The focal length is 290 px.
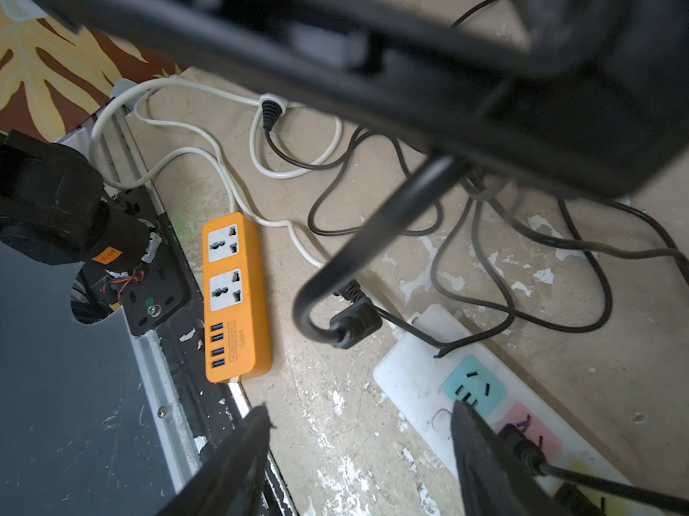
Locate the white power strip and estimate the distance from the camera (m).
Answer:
[416, 375], 0.220 m

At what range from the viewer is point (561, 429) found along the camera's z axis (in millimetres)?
187

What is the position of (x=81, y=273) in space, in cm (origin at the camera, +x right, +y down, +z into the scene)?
(-33.4, 1.8, 38.5)

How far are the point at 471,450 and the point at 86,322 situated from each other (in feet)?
1.45

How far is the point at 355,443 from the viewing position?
9.63 inches

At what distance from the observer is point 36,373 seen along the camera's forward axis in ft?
1.16

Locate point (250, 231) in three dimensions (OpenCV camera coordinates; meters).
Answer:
(-0.101, -0.026, 0.321)

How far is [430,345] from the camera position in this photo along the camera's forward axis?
0.23 meters

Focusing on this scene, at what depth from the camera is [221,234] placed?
315 millimetres

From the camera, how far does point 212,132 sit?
41.9 cm

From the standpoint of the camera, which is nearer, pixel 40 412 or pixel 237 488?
pixel 237 488

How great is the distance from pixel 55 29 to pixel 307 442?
60.3 cm

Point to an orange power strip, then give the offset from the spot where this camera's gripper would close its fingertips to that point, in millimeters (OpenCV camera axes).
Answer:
(233, 299), offset (-111, -13, 191)

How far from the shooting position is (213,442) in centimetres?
27.6

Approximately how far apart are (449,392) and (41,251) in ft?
1.17

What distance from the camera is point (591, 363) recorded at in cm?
21.8

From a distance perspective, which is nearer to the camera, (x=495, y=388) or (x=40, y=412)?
(x=495, y=388)

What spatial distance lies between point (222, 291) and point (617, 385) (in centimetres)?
34.2

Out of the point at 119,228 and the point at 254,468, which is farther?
the point at 119,228
